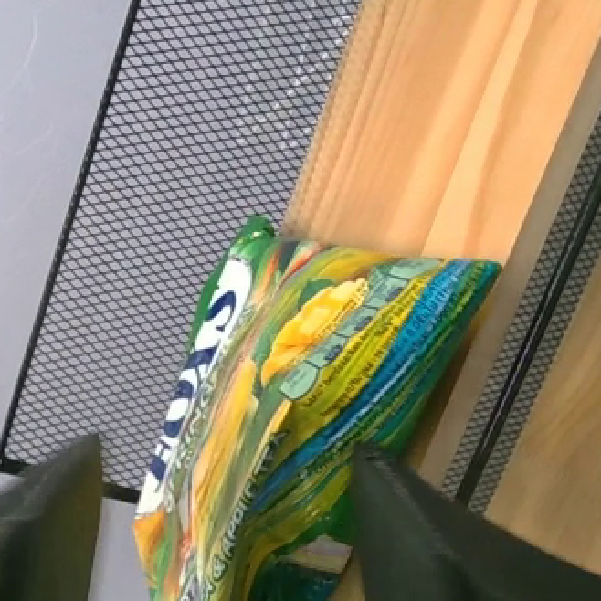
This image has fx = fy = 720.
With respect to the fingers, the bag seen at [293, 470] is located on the right.
